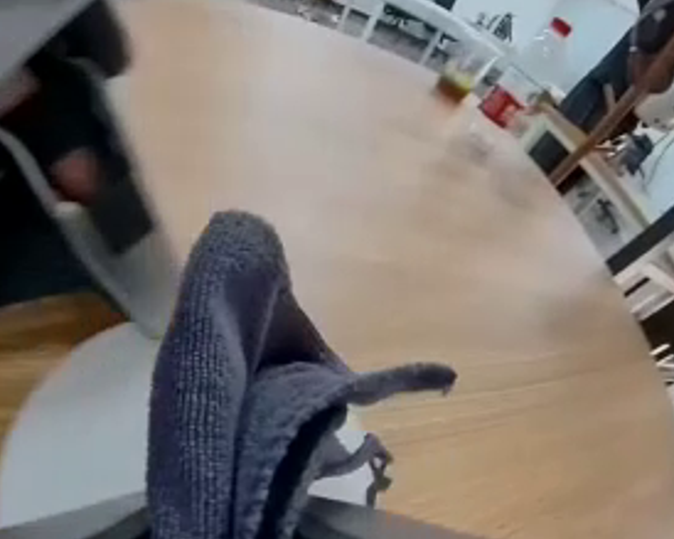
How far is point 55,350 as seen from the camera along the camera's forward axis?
0.122 m

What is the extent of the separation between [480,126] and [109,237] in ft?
2.089

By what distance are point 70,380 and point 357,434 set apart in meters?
0.133

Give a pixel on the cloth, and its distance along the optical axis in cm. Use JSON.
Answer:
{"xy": [222, 372], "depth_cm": 7.9}

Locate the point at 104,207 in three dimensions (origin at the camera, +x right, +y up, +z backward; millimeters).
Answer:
(-65, 19, -92)

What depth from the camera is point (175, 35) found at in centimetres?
36.9

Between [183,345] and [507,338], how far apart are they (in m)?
0.280

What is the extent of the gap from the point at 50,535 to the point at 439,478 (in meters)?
0.187

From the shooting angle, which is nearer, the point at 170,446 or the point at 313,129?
the point at 170,446

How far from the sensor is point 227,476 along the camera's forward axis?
72mm

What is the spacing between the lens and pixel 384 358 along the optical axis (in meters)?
0.217

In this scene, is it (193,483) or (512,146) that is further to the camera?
(512,146)

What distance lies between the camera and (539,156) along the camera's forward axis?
5.907 ft

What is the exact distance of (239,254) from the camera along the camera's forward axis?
91 mm

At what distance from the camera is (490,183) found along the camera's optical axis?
0.495m

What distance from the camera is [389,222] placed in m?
0.307

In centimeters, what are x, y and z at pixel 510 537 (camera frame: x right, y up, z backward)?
(11.1, -14.9, -18.9)

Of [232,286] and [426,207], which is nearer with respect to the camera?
[232,286]
